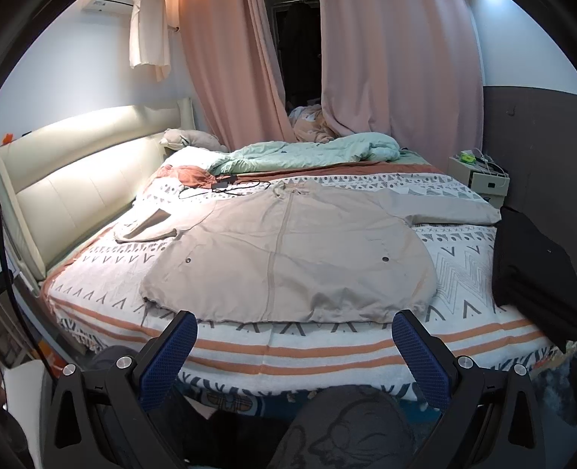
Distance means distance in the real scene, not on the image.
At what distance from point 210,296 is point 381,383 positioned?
0.329 m

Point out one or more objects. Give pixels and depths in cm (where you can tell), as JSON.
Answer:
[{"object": "mint-green duvet", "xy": [309, 153], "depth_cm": 145.0}, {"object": "folded black garment", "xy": [531, 265]}, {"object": "beige jacket", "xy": [291, 251]}]

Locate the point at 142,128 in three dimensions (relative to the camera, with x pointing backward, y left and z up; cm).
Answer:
(-125.4, 101.9, 75.5)

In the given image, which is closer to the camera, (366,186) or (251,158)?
(366,186)

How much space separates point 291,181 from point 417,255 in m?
0.705

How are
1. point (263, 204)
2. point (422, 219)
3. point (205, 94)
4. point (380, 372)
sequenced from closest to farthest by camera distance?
point (380, 372) < point (422, 219) < point (263, 204) < point (205, 94)

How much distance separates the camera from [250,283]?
0.428 metres

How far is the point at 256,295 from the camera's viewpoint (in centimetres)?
39.8

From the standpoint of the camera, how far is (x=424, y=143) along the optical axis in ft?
4.980

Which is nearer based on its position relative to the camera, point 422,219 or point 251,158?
point 422,219

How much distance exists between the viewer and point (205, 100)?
168.6cm

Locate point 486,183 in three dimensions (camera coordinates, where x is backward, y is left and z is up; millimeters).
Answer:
(-1170, -1401, 390)

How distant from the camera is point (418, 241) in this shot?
0.474 metres

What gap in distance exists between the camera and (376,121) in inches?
60.33

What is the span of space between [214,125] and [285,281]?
6.102 ft

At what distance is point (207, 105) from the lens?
170.7cm

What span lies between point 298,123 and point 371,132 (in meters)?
0.577

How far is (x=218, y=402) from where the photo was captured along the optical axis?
1.352 feet
